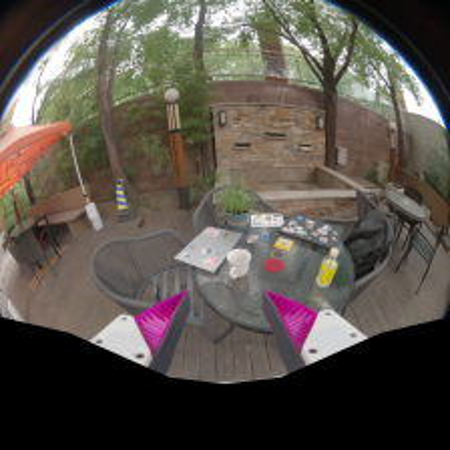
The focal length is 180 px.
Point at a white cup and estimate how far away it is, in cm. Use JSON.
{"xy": [238, 258], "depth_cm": 71.1}
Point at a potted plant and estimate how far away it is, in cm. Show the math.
Location: (236, 201)
Endpoints: (221, 192), (249, 220)
Apparent size = sqrt((249 - 221)^2 + (220 - 192)^2) = 40 px
True size ≈ 22.4 cm
Depth = focal length * true size / apparent size = 180 * 22.4 / 40 = 100.8 cm
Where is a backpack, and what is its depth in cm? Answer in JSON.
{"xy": [368, 244], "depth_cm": 74.8}
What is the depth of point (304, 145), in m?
3.322
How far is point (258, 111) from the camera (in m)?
2.984
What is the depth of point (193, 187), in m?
3.418
